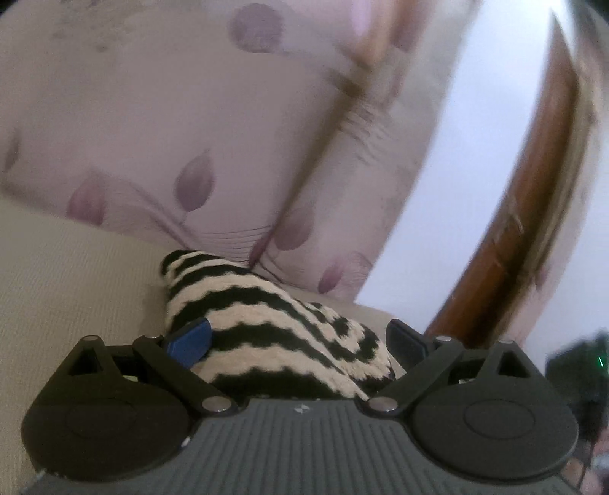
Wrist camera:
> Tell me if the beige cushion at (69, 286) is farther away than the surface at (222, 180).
No.
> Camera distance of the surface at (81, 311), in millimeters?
195
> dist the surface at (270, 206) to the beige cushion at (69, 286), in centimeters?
30.3
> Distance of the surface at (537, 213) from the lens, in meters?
0.946
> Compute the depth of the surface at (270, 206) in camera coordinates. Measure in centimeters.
42.5
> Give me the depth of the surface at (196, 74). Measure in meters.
0.277
